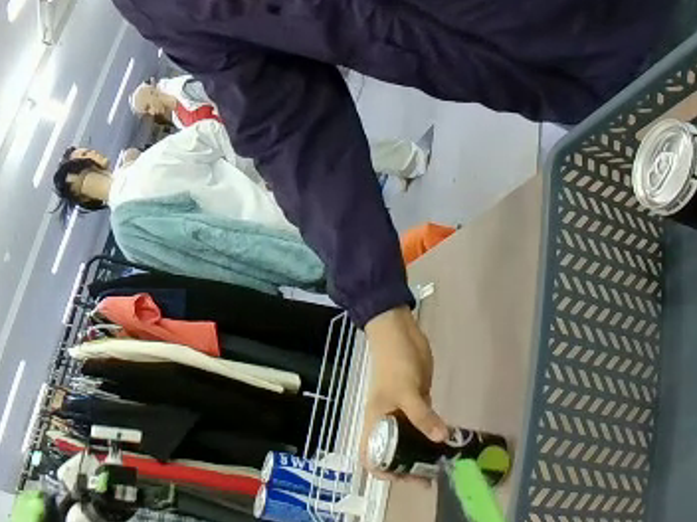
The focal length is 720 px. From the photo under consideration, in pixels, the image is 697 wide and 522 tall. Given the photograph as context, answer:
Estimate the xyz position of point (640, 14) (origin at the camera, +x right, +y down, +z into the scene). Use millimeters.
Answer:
(294, -239, 650)

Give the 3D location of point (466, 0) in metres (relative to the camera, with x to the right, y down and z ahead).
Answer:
(0.115, -0.243, 0.647)

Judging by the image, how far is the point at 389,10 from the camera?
67.3 centimetres

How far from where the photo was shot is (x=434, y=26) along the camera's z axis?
684mm

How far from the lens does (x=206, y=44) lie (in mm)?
756

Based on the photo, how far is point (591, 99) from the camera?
2.487 ft

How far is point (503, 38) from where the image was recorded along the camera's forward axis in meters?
0.680

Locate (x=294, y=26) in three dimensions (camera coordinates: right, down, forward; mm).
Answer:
(-51, -234, 693)

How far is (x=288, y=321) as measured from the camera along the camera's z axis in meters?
1.786

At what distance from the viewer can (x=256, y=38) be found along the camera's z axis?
72.3cm

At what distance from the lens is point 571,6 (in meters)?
0.643

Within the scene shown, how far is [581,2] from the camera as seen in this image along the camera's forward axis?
639 millimetres
